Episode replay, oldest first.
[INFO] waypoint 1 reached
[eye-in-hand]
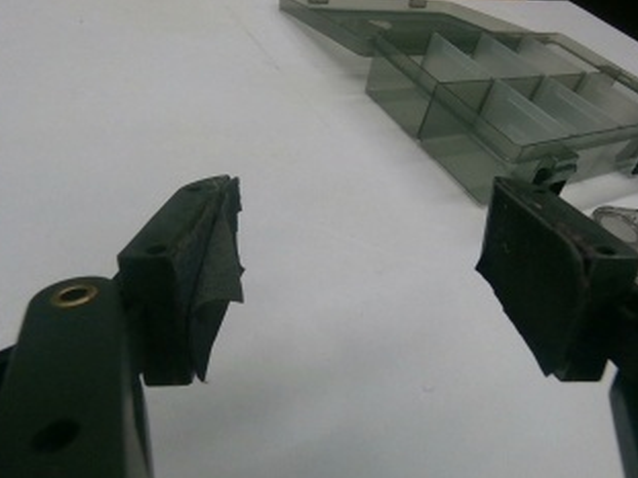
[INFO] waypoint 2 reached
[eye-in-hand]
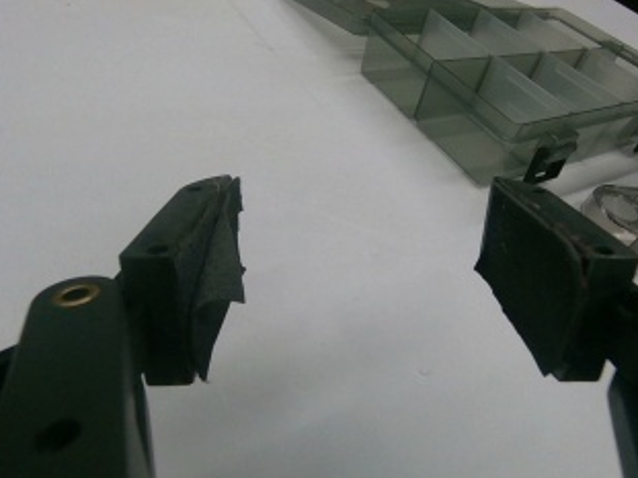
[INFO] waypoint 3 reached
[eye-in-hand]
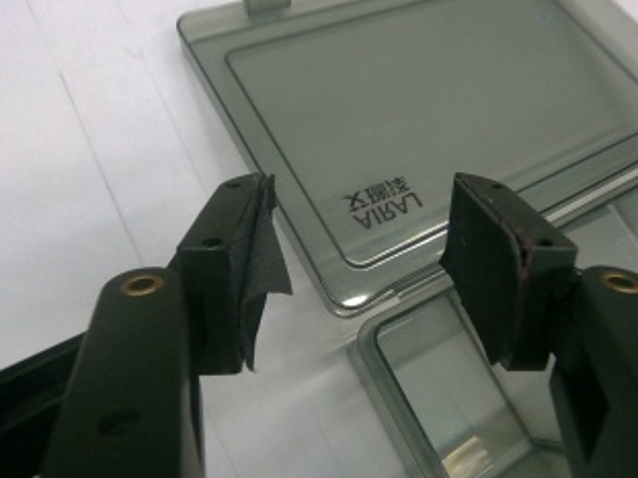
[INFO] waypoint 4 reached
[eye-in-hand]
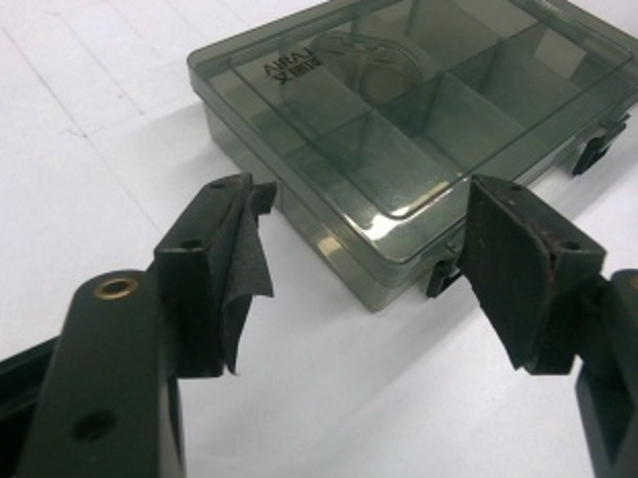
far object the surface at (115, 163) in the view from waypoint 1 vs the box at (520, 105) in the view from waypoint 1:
The box at (520, 105) in the view from waypoint 1
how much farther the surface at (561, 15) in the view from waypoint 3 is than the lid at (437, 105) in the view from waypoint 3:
3.4 cm
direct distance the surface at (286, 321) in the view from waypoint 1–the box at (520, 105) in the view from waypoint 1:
19.0 cm
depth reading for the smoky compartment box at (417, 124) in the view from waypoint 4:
19.1 cm
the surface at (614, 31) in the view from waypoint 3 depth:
23.7 cm
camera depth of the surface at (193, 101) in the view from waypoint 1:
26.1 cm
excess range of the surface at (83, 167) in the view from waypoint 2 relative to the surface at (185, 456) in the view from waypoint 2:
6.9 cm
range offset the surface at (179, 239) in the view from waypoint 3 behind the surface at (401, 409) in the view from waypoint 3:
3.9 cm
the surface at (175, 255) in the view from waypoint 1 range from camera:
7.5 cm
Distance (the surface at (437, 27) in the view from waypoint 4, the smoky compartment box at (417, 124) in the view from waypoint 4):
8.0 cm
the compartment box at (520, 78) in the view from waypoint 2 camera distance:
24.7 cm
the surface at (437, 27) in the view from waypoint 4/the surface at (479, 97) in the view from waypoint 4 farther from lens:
The surface at (437, 27) in the view from waypoint 4
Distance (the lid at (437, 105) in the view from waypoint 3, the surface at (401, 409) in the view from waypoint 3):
13.6 cm
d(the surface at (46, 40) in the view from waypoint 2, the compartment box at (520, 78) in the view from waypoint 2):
27.3 cm
